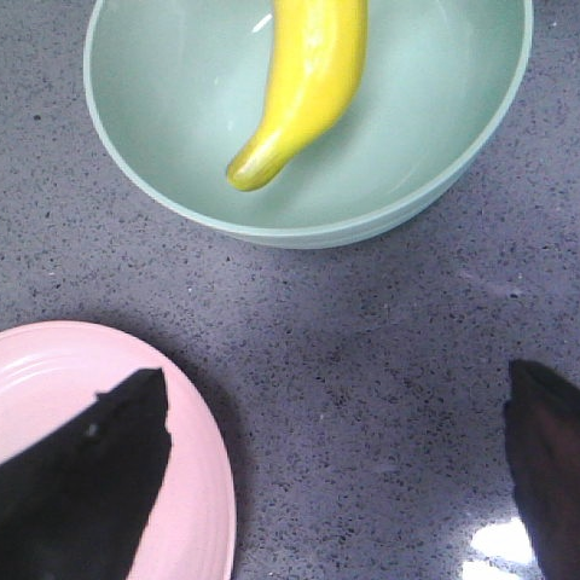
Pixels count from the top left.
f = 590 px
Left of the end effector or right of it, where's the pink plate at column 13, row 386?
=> The answer is left.
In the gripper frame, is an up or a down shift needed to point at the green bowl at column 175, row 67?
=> It's up.
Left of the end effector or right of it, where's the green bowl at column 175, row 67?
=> The answer is left.
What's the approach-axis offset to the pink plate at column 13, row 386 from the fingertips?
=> 17.6 centimeters.
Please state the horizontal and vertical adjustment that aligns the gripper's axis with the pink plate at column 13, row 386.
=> The gripper should go 16.3 centimeters to the left and 9.6 centimeters down.
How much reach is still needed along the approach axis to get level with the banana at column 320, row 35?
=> Still 17.4 centimeters.
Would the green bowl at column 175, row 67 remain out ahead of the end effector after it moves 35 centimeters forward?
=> no
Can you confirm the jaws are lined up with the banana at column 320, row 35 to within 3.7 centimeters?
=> no
